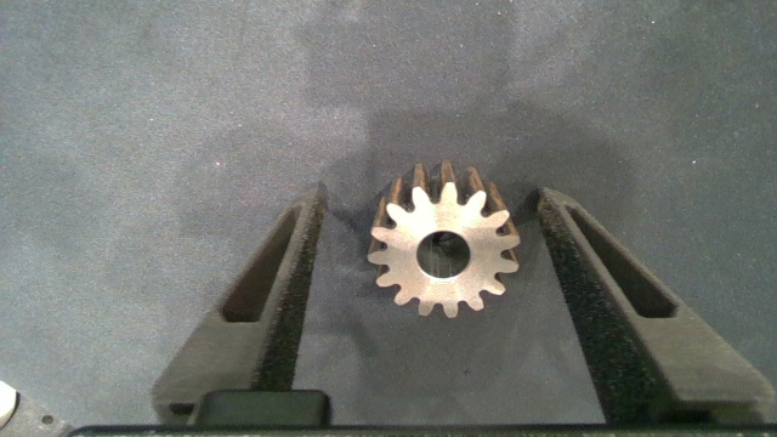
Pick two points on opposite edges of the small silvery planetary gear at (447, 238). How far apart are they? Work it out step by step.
Real size ≈ 3.9 cm
Opposite edges: (371, 232), (516, 245)
Size in pixels = √((516 − 371)² + (245 − 232)²) = 146 px
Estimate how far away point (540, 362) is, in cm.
15.1
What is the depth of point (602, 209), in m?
0.126
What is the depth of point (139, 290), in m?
0.153
